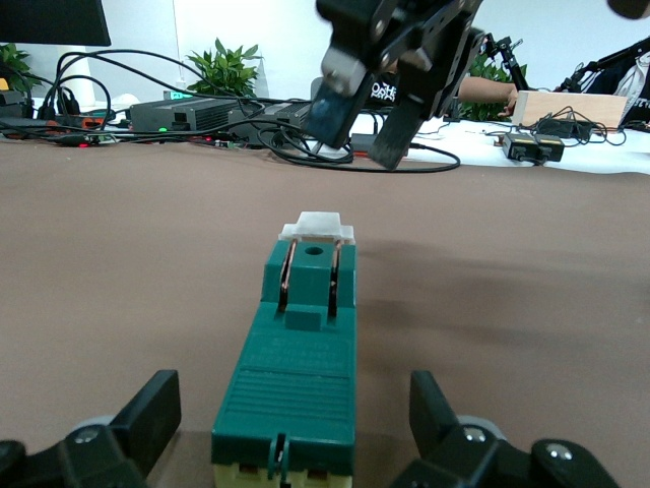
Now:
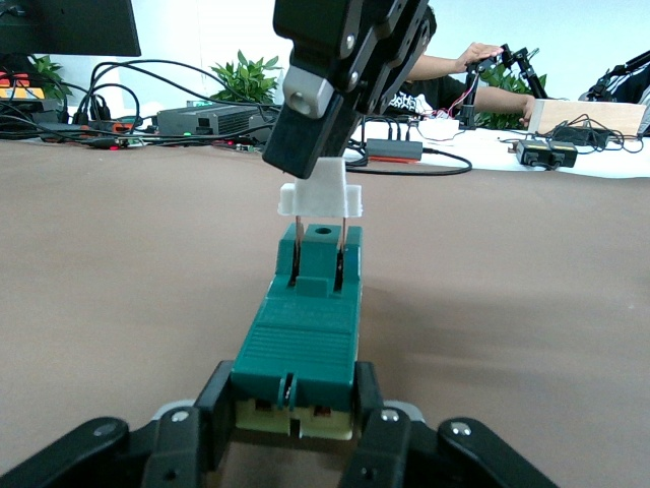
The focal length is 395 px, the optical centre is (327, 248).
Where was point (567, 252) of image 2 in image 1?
[565, 258]
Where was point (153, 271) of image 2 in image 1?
[123, 292]
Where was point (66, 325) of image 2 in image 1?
[19, 364]
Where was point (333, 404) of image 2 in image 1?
[331, 467]
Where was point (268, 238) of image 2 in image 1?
[251, 248]
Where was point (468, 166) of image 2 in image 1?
[456, 162]
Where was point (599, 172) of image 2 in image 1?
[587, 167]
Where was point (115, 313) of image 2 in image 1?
[77, 346]
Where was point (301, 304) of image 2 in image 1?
[288, 341]
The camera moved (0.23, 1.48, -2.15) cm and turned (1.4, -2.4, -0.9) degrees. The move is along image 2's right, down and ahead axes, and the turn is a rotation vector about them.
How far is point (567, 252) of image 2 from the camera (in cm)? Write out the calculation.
Match in image 1: (565, 258)
Lens distortion: small
Corrected for the turn = (565, 258) rotated by (-1.4, 2.4, 0.9) degrees = (588, 272)
Shift in x = 588 - 567 = 21 px
Pixels from centre = 588 - 327 = 261 px
Depth = (focal length * move right - pixels from centre * move ahead) / shift = (395 * 0.23 - 261 * (-2.15)) / 21 = (90.85 - (-561.15)) / 21 = 652 / 21 = 31.0 cm
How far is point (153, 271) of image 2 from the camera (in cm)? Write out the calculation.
Match in image 1: (123, 292)
Lens distortion: small
Corrected for the turn = (123, 292) rotated by (-1.4, 2.4, 0.9) degrees = (142, 298)
Shift in y = 298 - 271 = 27 px
Pixels from centre = 298 - 248 = 50 px
Depth = (focal length * move down - pixels from centre * move ahead) / shift = (395 * 1.48 - 50 * (-2.15)) / 27 = (584.6 - (-107.5)) / 27 = 692.1 / 27 = 25.6 cm
